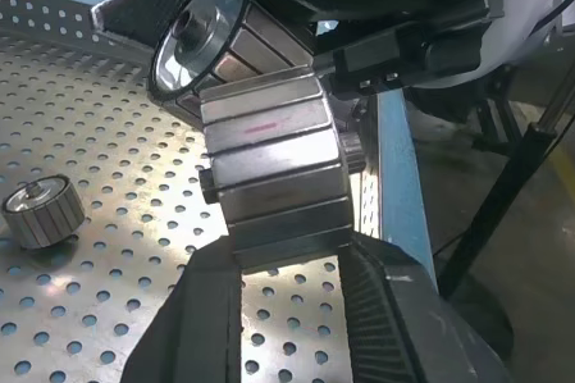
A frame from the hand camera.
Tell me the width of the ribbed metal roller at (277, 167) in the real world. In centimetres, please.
approximately 2.7 cm
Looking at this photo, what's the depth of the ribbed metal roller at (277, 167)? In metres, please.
approximately 0.092 m
